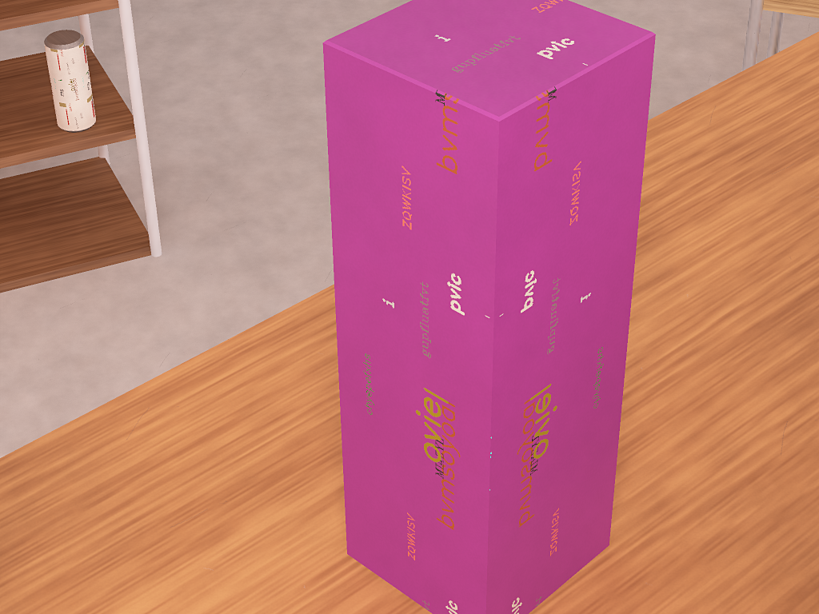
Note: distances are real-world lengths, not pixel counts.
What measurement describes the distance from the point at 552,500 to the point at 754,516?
10.2 centimetres

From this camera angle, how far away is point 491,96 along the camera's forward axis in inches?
16.53

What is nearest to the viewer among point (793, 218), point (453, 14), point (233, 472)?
point (453, 14)

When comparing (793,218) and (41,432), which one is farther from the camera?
(41,432)

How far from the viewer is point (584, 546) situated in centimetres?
55.6

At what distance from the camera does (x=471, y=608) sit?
1.726 feet

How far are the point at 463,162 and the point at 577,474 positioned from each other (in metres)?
0.145

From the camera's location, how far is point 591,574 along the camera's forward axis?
561mm

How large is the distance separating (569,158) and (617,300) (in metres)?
0.071

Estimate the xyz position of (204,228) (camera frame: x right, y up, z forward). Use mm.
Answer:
(-308, 118, 2364)

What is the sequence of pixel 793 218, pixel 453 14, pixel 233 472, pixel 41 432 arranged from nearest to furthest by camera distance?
pixel 453 14, pixel 233 472, pixel 793 218, pixel 41 432

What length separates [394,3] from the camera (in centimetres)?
297.7

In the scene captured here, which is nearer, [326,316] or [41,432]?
[326,316]

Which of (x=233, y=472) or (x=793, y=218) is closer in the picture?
(x=233, y=472)

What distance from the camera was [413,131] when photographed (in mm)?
437

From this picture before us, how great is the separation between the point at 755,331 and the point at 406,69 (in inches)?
11.58

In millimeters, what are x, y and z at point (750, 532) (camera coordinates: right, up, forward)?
(125, -83, 577)

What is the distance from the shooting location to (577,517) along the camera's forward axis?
0.542 metres

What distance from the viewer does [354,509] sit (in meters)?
0.551

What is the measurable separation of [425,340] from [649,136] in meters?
0.365

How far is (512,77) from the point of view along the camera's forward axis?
1.404ft

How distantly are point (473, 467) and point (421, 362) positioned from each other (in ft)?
0.121

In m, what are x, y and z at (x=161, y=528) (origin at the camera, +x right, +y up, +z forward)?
(-0.092, -0.082, 0.582)
